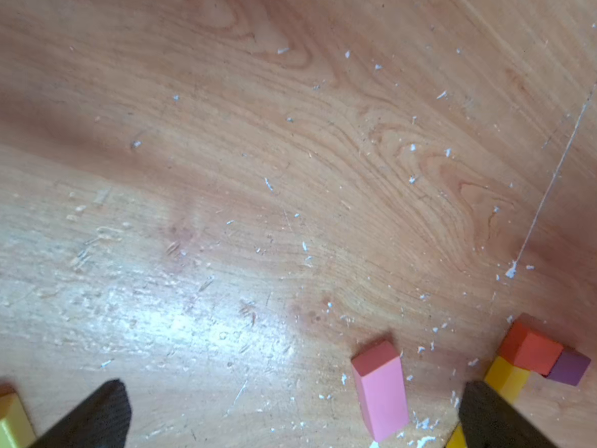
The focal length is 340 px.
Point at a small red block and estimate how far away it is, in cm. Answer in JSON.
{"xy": [528, 348], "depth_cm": 27.1}
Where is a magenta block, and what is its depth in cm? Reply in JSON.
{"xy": [380, 381], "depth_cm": 21.5}
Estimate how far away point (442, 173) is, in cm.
20.7
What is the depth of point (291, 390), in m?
0.209
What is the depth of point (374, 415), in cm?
22.2
